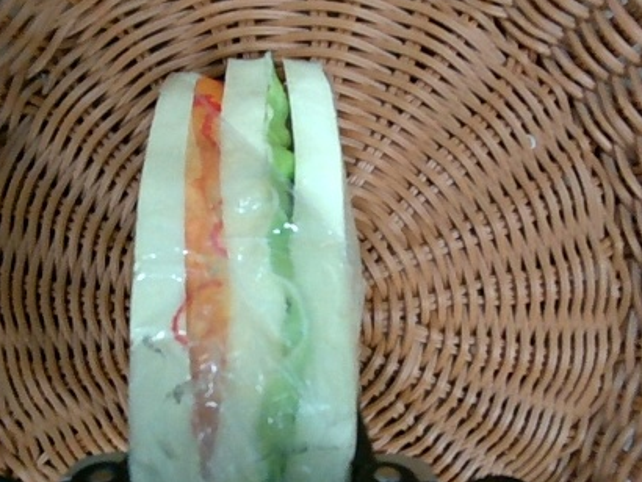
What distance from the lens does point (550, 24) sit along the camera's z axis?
0.576 ft

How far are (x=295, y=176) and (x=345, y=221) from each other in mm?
15

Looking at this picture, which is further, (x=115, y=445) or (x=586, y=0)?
(x=115, y=445)

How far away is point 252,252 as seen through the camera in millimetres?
120

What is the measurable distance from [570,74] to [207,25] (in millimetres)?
111

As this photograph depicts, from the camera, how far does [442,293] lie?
0.650 ft

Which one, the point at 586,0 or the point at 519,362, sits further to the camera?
the point at 519,362

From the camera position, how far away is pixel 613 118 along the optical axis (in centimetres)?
18.1

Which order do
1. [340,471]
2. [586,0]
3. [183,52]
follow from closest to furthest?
[340,471]
[586,0]
[183,52]

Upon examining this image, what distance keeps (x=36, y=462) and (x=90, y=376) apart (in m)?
0.036

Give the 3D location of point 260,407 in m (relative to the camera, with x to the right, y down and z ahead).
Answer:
(-0.011, 0.031, 0.114)

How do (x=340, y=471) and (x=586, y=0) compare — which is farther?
(x=586, y=0)

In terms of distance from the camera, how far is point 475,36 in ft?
0.609

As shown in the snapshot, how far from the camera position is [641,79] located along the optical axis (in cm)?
17.0

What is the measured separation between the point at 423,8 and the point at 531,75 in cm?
4.0

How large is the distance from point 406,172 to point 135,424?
11.5 cm

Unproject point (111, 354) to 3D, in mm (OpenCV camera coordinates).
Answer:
(-70, 38, 203)

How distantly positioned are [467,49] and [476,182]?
0.041 meters

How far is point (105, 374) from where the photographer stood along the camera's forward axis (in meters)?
0.205

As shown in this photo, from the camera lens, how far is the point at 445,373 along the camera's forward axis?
202mm

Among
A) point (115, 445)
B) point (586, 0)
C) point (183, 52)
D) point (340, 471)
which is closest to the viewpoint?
point (340, 471)

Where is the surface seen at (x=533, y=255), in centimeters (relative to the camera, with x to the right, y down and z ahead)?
(6.8, 0.5, 19.6)

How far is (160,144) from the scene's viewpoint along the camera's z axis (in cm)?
13.3
